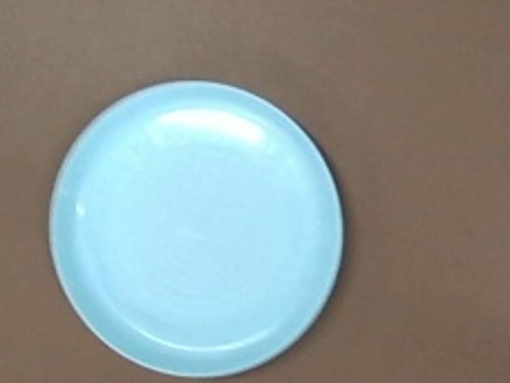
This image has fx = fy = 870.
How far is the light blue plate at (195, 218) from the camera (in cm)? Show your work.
Physical span ≈ 18.8 cm
Edge pixels: (90, 124), (300, 334)
Apparent span = √((300 − 90)² + (334 − 124)²) = 297 px
Depth = focal length × physical span ÷ apparent span = 870 × 18.8 ÷ 297 = 55.1 cm
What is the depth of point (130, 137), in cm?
55.1
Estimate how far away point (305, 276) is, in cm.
55.2
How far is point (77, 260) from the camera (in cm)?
56.0
